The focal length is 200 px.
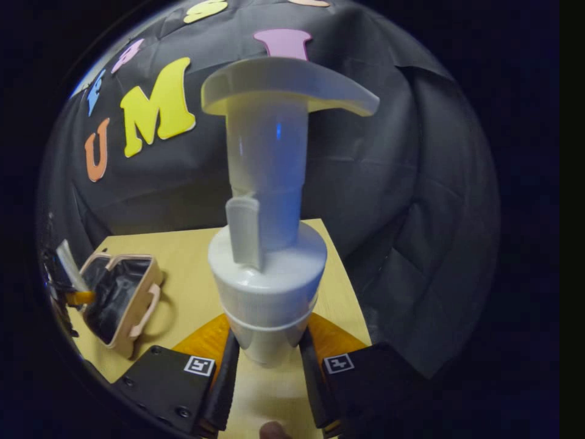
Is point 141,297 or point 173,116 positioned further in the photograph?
point 173,116

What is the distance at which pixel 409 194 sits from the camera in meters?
0.719

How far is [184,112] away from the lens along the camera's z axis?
0.496 m

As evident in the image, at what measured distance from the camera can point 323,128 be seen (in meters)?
0.572

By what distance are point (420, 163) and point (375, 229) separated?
0.371m

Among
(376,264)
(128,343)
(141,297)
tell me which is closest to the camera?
(128,343)

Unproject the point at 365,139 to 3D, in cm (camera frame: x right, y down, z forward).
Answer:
(25.1, -30.7, 59.6)

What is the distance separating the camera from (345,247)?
831 millimetres

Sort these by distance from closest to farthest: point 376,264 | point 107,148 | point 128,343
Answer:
point 128,343
point 107,148
point 376,264

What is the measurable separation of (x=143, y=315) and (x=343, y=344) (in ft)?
1.405

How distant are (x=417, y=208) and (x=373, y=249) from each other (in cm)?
29.3

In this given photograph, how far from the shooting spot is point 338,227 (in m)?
0.768

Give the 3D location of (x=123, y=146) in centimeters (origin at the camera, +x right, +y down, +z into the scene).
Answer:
(-61.8, -34.8, 50.6)

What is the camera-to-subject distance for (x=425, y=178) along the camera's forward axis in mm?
629

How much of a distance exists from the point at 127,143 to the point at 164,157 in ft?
0.646

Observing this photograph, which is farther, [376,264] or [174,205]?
[376,264]

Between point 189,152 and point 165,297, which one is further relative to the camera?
point 189,152

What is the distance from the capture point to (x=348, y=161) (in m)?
0.633

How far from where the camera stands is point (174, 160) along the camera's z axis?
1.879 ft

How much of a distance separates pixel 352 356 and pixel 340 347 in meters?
0.016

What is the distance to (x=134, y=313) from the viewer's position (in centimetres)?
26.5

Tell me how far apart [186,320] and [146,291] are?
0.123m

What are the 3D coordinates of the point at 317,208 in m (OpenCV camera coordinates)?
(0.092, -0.048, 0.713)
